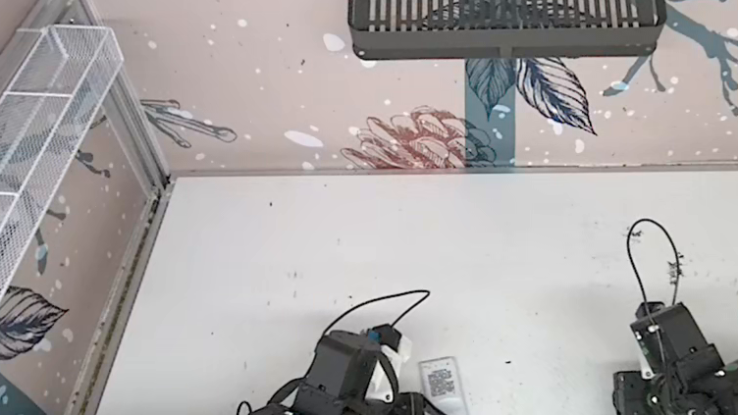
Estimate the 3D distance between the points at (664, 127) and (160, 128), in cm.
87.2
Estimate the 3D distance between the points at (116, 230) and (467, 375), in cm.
65.9
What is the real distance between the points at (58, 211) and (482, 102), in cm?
66.8
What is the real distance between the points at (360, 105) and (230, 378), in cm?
49.0
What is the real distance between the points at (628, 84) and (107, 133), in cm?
85.8
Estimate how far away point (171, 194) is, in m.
1.251
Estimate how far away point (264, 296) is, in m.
1.087
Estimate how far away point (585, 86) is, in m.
1.185
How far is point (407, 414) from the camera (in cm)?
78.8
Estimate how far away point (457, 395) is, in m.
0.960
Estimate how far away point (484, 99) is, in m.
1.202
